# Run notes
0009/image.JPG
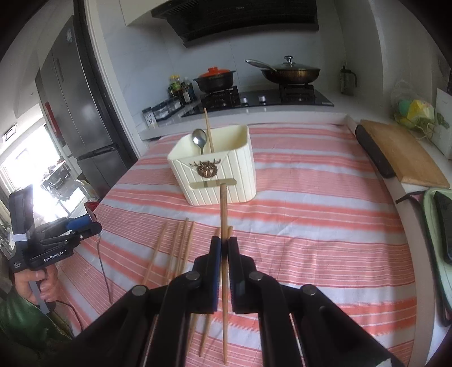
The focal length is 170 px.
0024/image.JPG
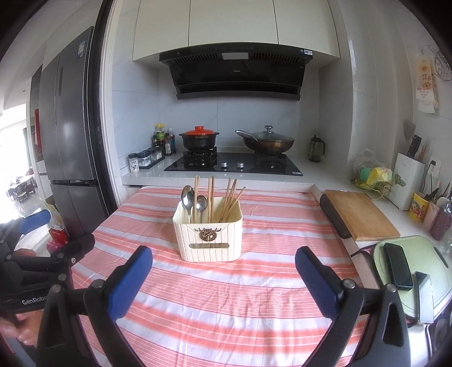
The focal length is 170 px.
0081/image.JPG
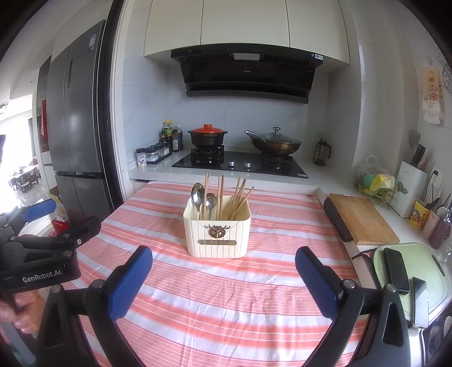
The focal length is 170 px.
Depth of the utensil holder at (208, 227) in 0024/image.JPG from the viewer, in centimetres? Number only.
38.0
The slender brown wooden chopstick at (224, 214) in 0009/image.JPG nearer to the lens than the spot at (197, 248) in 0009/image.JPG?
Yep.
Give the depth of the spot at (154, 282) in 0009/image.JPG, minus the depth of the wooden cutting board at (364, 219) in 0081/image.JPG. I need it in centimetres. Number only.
-19.5
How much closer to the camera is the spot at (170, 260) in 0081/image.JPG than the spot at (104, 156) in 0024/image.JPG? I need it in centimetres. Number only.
33.5
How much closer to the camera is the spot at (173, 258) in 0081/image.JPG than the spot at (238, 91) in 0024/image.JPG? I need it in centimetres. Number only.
60.2
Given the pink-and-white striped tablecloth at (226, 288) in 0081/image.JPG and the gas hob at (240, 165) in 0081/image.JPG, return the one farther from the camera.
gas hob
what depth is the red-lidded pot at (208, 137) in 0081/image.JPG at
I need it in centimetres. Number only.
99.1
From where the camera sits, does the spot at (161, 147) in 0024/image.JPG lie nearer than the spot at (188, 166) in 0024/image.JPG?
Nope.
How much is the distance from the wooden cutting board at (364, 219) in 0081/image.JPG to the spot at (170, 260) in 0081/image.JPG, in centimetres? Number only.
65.4
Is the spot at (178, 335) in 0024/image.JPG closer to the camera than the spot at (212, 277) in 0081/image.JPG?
Yep.
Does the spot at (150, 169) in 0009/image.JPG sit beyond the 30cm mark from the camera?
Yep.
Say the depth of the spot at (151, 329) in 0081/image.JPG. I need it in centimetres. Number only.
24.7
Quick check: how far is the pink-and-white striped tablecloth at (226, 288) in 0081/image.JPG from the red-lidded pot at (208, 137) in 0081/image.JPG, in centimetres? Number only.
84.9
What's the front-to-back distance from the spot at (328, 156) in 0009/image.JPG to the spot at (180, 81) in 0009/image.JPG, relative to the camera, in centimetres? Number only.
66.6
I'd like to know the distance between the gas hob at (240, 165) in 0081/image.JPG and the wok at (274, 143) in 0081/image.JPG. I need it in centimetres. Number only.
23.4
